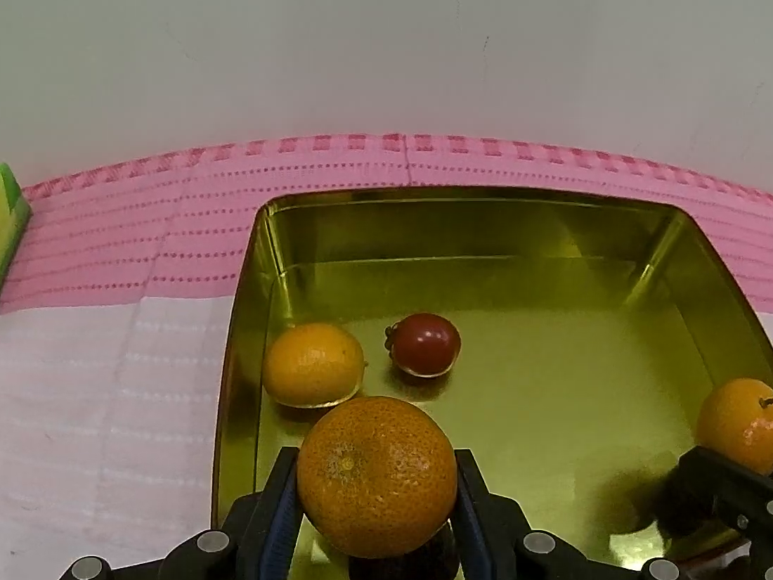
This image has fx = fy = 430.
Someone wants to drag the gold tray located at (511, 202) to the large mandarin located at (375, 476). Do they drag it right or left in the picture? Left
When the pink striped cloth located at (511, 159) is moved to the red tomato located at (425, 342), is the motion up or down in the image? Down
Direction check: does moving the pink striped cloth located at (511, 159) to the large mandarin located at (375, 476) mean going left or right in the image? Left
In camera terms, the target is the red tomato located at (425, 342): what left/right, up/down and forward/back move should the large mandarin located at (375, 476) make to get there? Right 20 mm, up 30 mm, forward 84 mm
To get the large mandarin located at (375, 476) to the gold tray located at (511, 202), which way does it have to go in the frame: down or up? Up
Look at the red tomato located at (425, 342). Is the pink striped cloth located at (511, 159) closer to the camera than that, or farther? Farther
